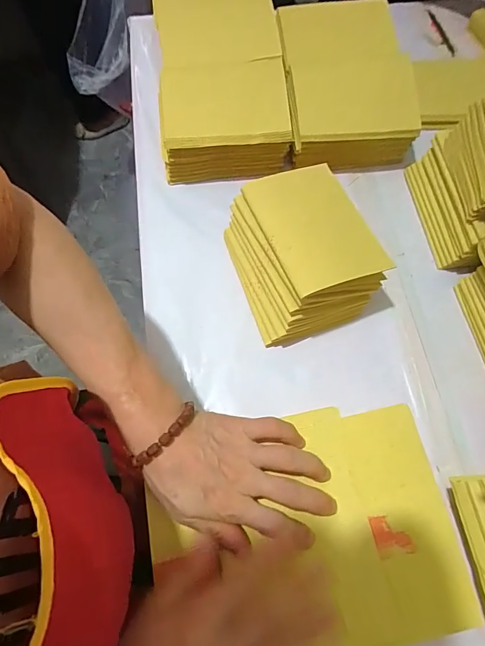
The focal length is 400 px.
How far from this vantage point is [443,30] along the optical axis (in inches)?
28.23

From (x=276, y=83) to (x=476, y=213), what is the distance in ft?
1.050

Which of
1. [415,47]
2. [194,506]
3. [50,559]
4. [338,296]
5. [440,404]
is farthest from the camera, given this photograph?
[415,47]

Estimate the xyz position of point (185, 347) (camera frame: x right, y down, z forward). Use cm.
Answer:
(-7.2, 3.1, 50.4)

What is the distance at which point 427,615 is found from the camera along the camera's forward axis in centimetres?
27.9

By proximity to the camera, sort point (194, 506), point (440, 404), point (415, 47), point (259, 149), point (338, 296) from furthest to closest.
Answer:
point (415, 47), point (259, 149), point (440, 404), point (338, 296), point (194, 506)

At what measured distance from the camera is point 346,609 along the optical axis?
0.906 ft

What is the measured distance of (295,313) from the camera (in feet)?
1.406

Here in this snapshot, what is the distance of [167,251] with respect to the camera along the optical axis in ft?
1.825

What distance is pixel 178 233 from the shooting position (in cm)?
55.5

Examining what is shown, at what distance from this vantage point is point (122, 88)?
4.054 ft

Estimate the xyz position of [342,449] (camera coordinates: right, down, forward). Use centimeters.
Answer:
(8.1, 10.3, 32.6)

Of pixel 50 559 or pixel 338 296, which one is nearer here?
pixel 50 559

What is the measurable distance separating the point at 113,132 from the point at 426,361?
70.37 inches

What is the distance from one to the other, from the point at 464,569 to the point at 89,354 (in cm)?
31.6

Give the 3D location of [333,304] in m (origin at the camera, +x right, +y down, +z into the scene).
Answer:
(0.102, -0.021, 0.448)

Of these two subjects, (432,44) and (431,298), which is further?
(432,44)

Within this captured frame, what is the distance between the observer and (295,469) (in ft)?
0.960

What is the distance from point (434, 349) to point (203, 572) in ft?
1.286

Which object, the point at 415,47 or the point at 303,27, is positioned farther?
the point at 415,47

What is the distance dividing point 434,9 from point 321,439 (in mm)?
835

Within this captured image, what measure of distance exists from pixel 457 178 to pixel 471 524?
0.383 m

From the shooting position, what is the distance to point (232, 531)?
28.5 centimetres
